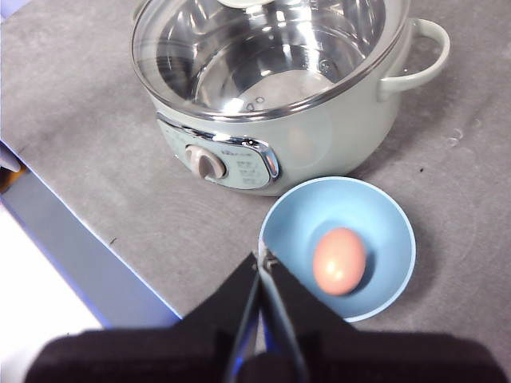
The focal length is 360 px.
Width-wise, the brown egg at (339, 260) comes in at 4.3 cm.
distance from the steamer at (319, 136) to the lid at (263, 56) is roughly 19.5 cm
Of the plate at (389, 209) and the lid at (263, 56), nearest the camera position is the plate.
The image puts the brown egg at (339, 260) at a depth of 29.3 cm.
